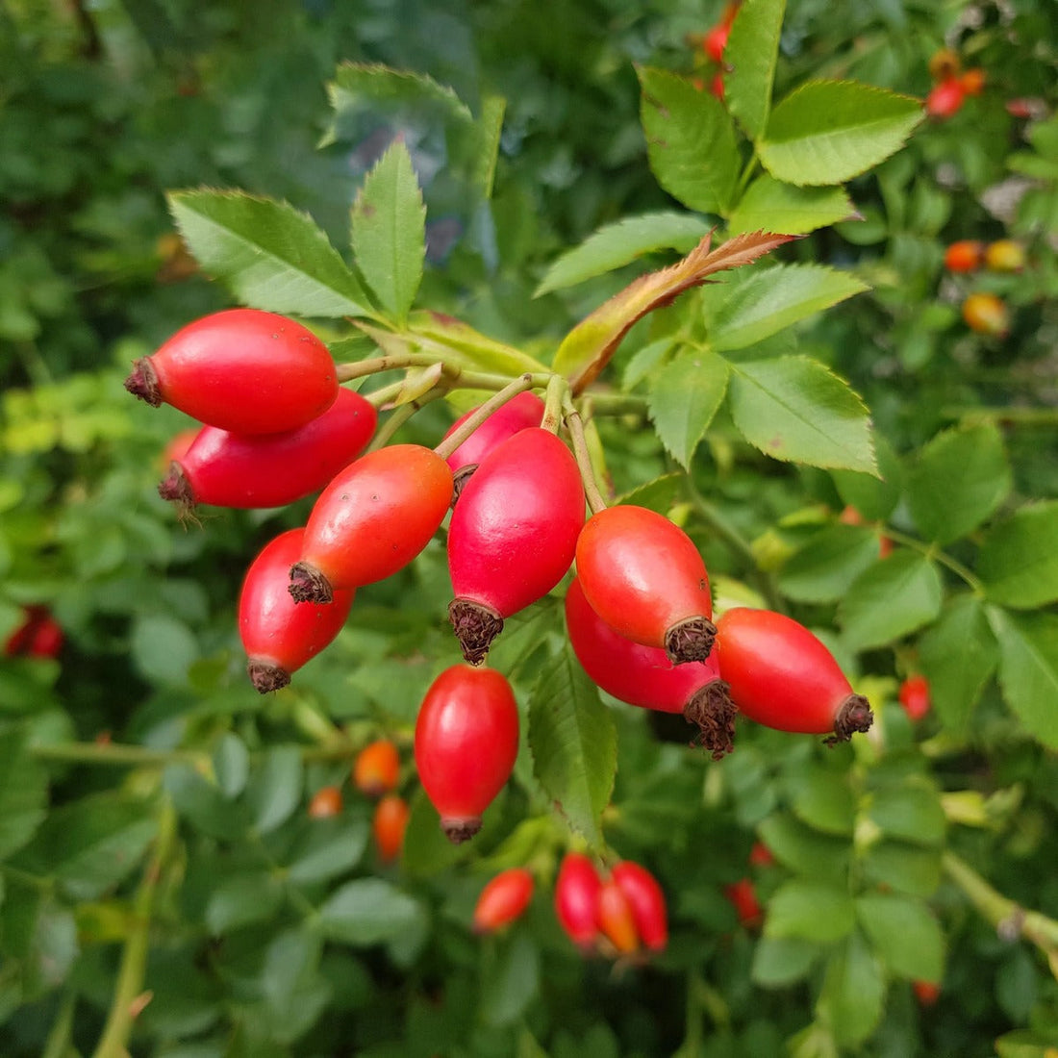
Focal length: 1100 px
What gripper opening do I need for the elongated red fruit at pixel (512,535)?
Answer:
~0.012 meters
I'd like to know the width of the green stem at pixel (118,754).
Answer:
~0.003 meters
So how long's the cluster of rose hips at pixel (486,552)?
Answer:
~0.078 meters
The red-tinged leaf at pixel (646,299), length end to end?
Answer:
~0.029 meters
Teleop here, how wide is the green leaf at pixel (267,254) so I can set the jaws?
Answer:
~0.012 meters
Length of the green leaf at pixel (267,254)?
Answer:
~0.026 meters
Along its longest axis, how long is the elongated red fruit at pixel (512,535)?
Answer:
~0.022 meters
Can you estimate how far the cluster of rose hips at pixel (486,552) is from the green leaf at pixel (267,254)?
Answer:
~0.050 meters
